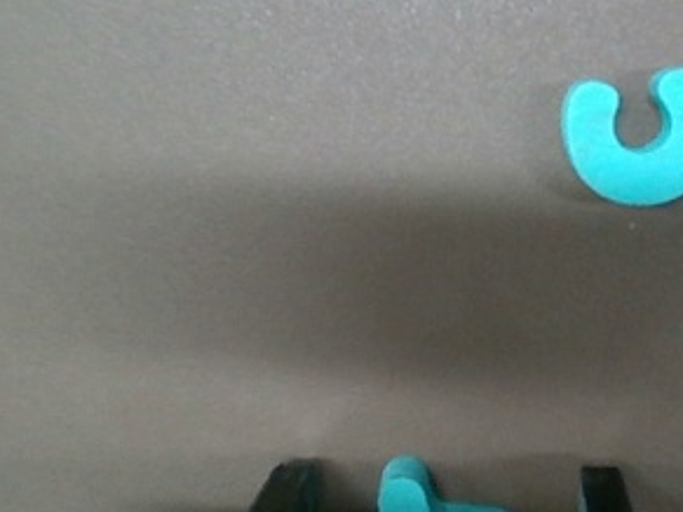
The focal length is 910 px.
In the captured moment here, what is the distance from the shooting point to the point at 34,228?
16.5 centimetres

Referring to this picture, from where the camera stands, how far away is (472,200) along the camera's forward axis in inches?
6.02

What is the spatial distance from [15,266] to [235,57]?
0.171 ft

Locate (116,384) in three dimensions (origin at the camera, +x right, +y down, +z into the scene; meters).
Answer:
(-0.038, 0.021, 0.168)

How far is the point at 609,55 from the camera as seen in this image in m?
0.145

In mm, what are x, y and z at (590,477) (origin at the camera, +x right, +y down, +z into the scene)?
(42, 38, 153)

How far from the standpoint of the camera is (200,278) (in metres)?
0.162

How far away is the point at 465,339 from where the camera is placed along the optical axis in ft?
0.516

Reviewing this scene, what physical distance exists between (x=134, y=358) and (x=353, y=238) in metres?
0.043

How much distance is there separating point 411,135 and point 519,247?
2.6 cm

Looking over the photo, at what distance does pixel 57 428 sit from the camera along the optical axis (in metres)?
0.171

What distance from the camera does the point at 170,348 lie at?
16.5 centimetres

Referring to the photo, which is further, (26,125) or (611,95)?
(26,125)

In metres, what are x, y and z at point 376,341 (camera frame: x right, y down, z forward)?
(0.006, 0.014, 0.160)

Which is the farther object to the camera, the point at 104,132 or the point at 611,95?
the point at 104,132

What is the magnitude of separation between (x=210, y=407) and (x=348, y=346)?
26 mm

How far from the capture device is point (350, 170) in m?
0.155

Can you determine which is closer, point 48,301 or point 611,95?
point 611,95

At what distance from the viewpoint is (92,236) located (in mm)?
164

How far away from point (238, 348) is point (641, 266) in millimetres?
71

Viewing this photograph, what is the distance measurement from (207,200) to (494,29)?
0.185ft
